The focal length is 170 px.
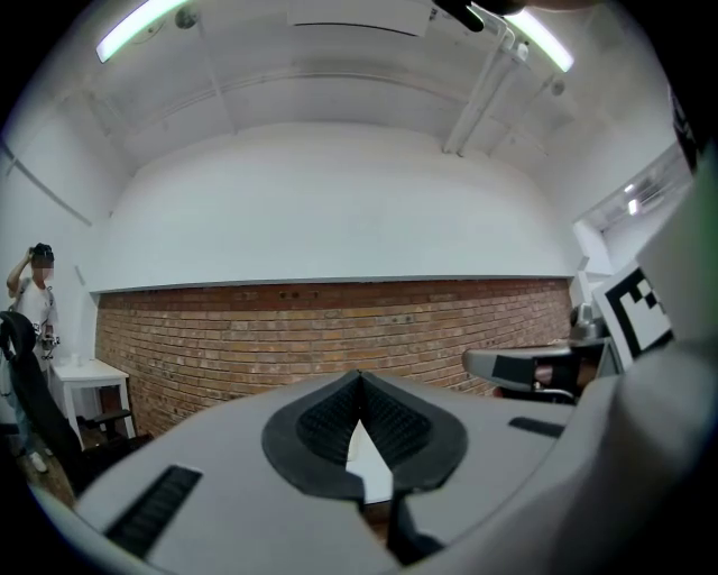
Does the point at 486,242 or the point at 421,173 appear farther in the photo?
the point at 421,173

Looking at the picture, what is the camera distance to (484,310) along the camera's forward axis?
1081mm

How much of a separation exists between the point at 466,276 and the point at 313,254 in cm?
95.7

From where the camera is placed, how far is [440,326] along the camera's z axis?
39.56 inches

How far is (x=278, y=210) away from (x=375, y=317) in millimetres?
876

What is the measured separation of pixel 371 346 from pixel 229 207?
4.197ft

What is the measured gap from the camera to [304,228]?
918mm

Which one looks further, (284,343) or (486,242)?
(486,242)

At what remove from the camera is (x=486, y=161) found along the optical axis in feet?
5.00

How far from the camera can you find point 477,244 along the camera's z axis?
1.07 meters

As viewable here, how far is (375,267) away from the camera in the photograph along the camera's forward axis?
90.3 cm

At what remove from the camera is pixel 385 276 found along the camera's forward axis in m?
0.90

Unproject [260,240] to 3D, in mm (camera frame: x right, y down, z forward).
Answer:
(-558, -265, 866)

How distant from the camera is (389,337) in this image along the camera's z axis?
949mm

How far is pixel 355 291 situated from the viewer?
1002 millimetres

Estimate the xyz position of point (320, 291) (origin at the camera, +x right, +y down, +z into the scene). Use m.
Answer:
(-0.228, 0.023, 0.977)

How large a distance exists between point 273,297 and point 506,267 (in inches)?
65.14

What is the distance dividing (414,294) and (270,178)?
1.28m

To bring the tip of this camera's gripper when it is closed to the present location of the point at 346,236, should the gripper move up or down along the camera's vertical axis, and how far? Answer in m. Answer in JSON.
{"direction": "up", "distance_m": 0.344}

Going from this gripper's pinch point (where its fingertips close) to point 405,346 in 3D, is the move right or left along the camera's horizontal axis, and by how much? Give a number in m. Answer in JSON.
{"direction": "right", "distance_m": 0.263}

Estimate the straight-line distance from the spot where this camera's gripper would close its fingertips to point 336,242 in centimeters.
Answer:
87.4

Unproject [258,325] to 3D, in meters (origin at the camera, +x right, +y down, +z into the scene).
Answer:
(-0.577, 0.216, 0.878)

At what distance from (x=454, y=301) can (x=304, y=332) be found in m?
0.98

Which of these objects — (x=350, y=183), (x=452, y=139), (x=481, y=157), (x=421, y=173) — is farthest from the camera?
(x=481, y=157)

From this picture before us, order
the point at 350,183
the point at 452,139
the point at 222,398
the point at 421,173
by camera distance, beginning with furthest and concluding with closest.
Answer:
the point at 452,139, the point at 421,173, the point at 350,183, the point at 222,398

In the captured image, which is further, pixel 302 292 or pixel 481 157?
pixel 481 157

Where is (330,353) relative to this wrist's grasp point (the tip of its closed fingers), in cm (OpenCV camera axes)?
(-16.6, 30.7, 77.6)
